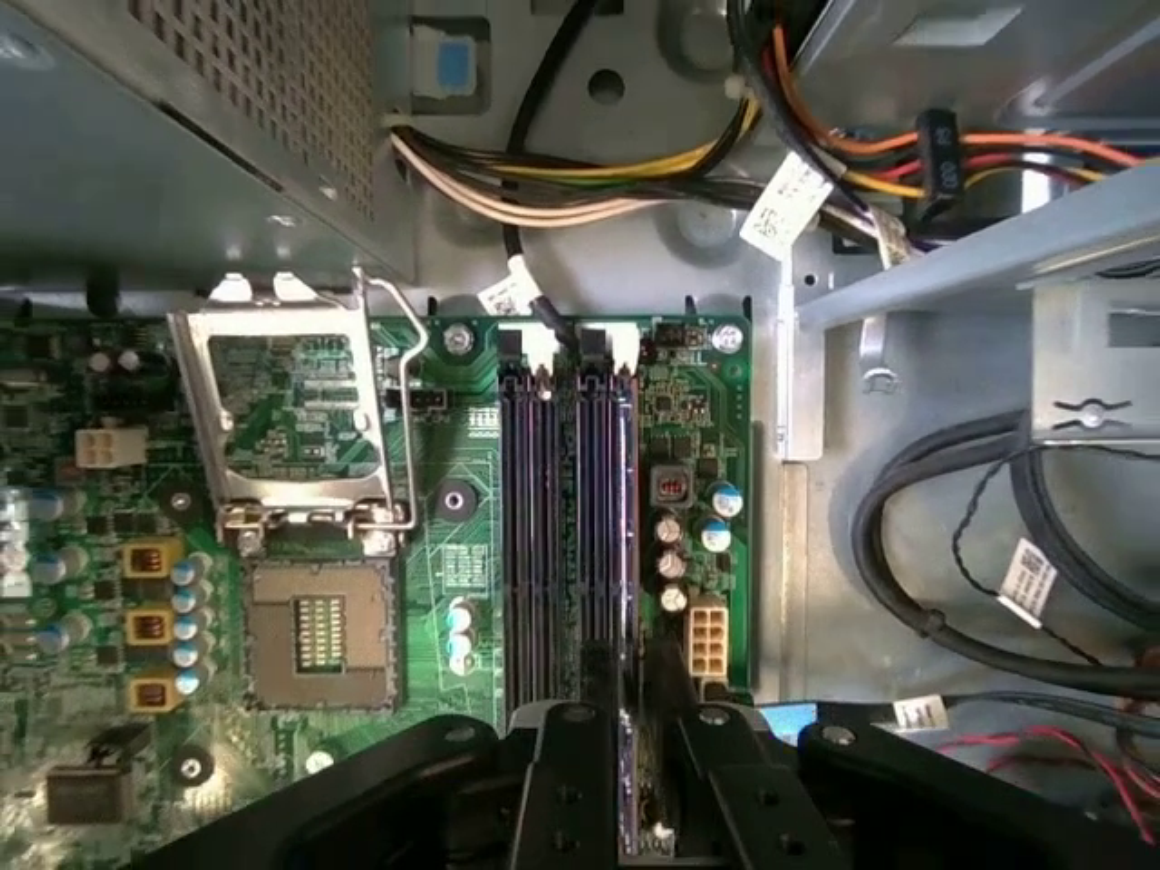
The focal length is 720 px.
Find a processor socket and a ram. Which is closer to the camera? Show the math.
Processor socket: pixel (321, 626), depth ~ 19.6 cm
Ram: pixel (626, 562), depth ~ 16.9 cm
Depths: 16.9 < 19.6
Closer: ram
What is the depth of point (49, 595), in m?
0.195
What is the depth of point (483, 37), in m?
0.197
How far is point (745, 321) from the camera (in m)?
0.194
